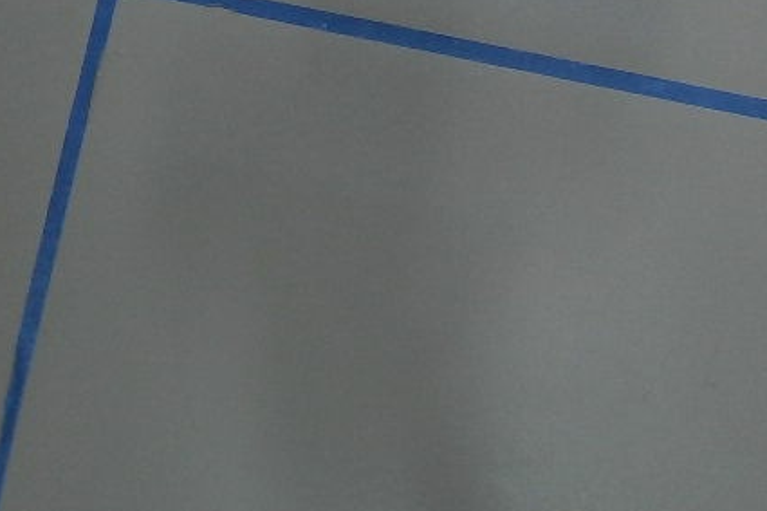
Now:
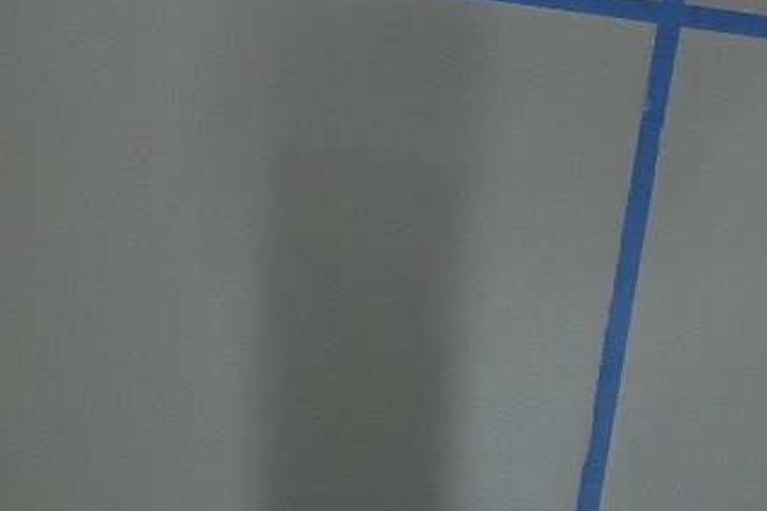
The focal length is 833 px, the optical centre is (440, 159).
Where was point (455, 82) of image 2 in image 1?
[694, 186]
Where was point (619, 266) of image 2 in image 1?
out of view
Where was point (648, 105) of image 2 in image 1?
out of view
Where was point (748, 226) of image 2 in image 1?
out of view
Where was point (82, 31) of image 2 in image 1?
[338, 118]
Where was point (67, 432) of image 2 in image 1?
[299, 504]
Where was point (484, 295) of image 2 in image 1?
[713, 385]
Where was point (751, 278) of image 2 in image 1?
out of view
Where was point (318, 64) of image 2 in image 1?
[565, 162]
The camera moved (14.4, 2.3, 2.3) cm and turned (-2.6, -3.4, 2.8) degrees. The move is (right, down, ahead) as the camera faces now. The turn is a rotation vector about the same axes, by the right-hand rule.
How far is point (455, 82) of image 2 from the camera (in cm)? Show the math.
Same point in image 1: (694, 186)
Lens distortion: small
With the camera's turn undone = (694, 186) rotated by (2.6, 3.4, -2.8) degrees = (749, 134)
Parallax in x = 749 - 455 = 294 px
Pixels from centre = 749 - 440 = 309 px
Depth = (focal length * move right - pixels from centre * move ahead) / parallax = (833 * 14.4 - 309 * 2.3) / 294 = (11995.2 - 710.7) / 294 = 11284.5 / 294 = 38.4 cm
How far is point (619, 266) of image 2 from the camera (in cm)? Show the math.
Same point in image 1: out of view, so can't triangulate
Depth by eye: about 38.0 cm
